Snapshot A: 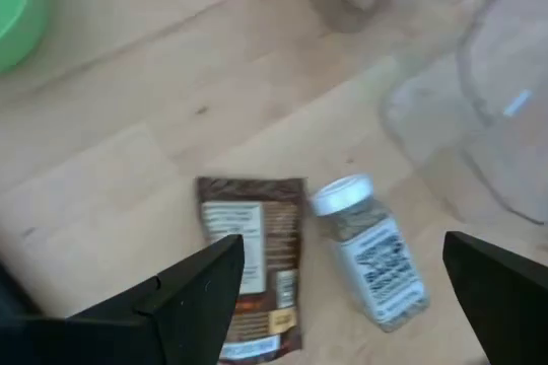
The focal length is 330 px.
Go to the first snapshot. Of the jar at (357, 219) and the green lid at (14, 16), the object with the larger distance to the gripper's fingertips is the green lid.
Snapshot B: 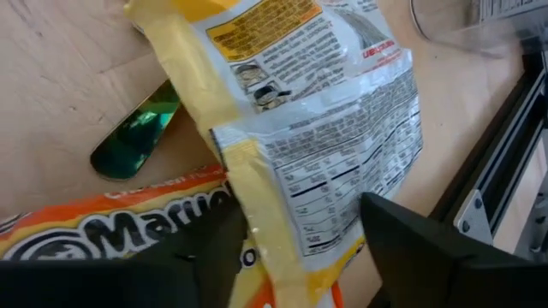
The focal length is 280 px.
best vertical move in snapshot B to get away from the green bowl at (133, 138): down
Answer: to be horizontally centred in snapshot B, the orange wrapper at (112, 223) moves right.
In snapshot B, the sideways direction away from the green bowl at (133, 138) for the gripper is right.
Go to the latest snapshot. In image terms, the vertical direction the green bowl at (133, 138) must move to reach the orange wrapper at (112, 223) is down.
